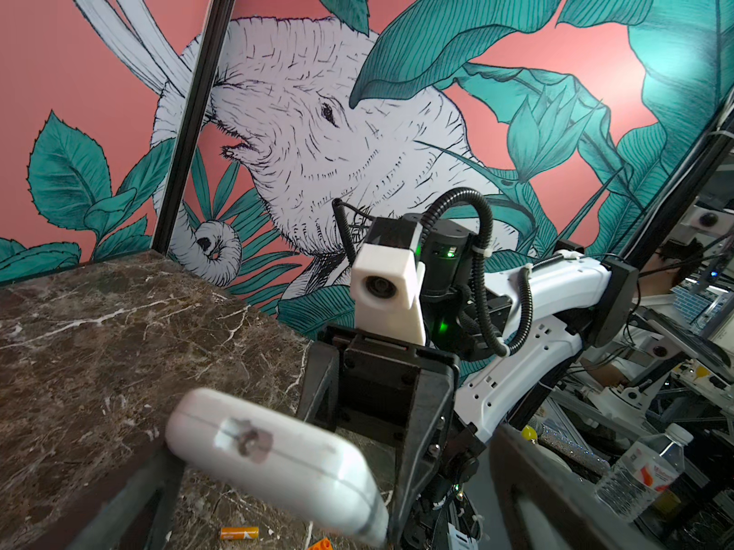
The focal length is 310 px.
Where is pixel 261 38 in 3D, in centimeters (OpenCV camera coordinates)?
(-24.5, -51.2, 67.5)

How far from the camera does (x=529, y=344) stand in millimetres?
474

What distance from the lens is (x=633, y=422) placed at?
114.9 cm

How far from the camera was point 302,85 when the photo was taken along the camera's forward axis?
2.257 feet

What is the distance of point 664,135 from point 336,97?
0.64 m

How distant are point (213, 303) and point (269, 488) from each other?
70.1 centimetres

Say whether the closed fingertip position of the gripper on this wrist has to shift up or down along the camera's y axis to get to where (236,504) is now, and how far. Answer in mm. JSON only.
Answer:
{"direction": "down", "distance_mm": 212}

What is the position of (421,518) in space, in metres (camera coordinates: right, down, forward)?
(0.074, 0.325, 0.463)

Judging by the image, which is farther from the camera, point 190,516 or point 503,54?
point 503,54

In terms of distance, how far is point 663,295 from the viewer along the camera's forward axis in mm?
741

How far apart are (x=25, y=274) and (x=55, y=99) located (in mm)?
303

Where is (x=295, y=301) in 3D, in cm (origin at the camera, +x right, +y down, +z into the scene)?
(-19.5, 6.5, 80.6)

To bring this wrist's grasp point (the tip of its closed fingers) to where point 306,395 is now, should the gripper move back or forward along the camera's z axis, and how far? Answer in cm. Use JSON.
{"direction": "forward", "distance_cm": 8.9}

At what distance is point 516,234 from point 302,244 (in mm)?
493

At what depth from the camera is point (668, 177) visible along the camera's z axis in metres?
0.65

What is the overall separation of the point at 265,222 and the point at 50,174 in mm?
414

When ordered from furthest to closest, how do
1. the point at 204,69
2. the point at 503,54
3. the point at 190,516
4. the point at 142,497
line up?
1. the point at 204,69
2. the point at 503,54
3. the point at 190,516
4. the point at 142,497

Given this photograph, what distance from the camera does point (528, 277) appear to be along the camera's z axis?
39.3 centimetres

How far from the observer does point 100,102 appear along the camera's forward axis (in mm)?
508

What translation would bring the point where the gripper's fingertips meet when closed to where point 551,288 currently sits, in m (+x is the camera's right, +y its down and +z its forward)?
(0.225, -0.034, 0.297)

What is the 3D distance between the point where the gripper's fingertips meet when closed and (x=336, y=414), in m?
0.14

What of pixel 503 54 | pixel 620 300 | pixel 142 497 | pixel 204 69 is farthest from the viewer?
pixel 204 69

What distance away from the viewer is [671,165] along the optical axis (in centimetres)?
64.7

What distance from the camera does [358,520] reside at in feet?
0.23

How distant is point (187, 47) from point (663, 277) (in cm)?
113.2

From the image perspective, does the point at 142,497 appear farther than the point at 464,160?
No
